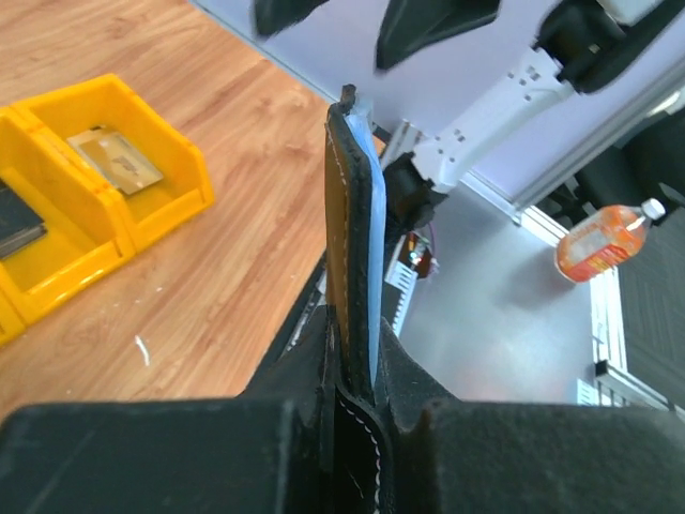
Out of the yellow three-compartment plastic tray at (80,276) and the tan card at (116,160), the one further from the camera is the tan card.
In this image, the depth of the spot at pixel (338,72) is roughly 89.4 cm.
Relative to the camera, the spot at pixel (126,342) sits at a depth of 47.2 cm.
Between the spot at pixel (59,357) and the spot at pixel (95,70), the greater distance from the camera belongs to the spot at pixel (95,70).
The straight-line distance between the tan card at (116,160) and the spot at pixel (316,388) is 56.1 cm.
